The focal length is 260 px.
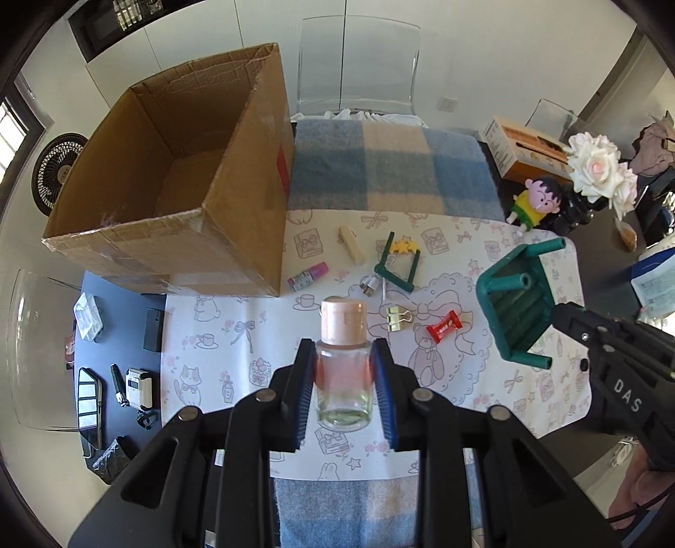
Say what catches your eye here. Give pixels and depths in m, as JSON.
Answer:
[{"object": "small bottle", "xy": [342, 363], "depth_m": 0.111}, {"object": "cardboard box", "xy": [168, 186], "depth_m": 0.395}, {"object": "binder clip", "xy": [397, 317], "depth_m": 0.340}]

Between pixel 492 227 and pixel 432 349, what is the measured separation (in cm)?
24.3

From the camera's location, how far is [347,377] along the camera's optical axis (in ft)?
0.36

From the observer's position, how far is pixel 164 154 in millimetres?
380

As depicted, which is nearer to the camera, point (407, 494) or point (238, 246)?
point (238, 246)

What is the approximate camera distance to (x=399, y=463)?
286 mm

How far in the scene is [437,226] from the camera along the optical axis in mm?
393

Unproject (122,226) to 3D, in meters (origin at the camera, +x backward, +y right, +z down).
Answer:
(-0.138, -0.164, -0.039)

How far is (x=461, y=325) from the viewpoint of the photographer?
1.094ft

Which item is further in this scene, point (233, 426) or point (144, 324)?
point (144, 324)

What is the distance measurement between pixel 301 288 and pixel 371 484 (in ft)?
0.98

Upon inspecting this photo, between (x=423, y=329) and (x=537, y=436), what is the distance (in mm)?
311

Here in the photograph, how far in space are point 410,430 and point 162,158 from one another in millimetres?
562

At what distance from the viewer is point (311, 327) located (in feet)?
1.11

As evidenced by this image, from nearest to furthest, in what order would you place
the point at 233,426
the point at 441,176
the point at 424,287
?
1. the point at 233,426
2. the point at 424,287
3. the point at 441,176

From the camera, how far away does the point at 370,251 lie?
37.5 centimetres

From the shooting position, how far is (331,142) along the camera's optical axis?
1.433 ft

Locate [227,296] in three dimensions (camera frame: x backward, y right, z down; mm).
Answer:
(-351, -169, 26)
